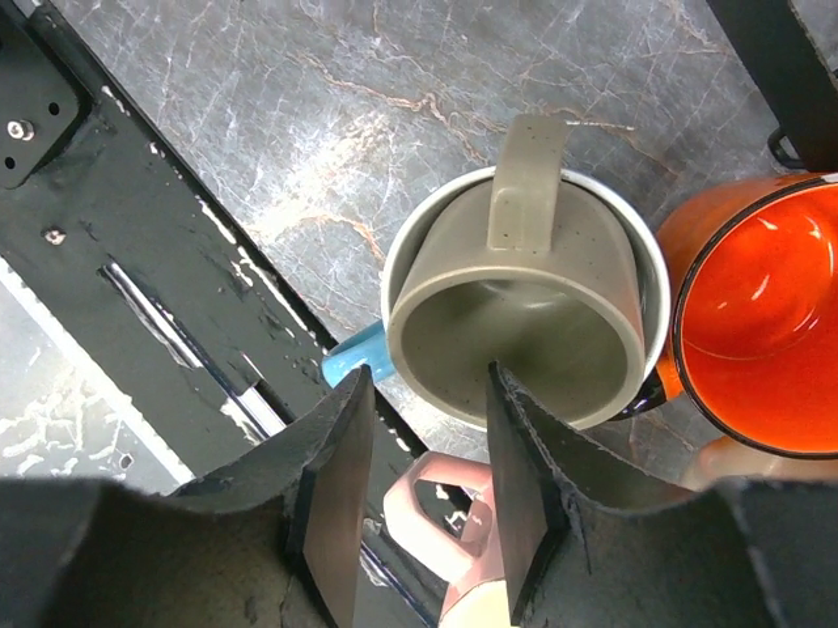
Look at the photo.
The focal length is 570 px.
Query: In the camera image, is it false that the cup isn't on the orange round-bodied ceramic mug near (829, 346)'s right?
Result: no
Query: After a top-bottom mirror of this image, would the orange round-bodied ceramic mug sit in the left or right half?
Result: right
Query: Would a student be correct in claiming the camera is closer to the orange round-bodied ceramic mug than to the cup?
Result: no
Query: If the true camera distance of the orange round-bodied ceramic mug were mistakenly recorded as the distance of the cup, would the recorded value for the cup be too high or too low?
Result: too high
